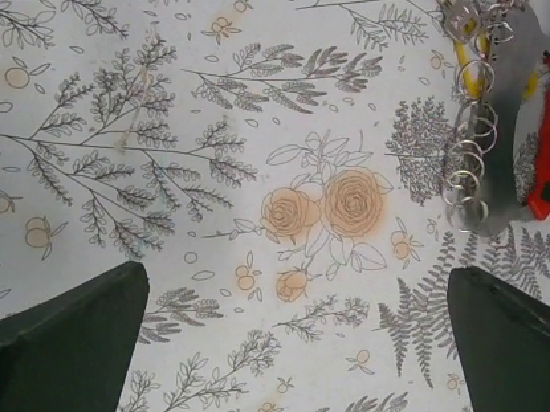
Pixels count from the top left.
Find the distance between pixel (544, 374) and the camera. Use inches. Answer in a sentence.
Seen from the camera, pixel (544, 374) lies at a depth of 3.6 in.
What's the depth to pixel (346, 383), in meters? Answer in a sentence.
Pixel (346, 383) is at a depth of 0.296 m.
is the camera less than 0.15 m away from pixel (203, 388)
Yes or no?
no
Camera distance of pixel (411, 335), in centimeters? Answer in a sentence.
Pixel (411, 335) appears at a camera distance of 31.1 cm.
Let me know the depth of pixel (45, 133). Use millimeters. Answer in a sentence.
Pixel (45, 133) lies at roughly 232 mm from the camera.
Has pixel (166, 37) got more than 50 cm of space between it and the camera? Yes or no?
no
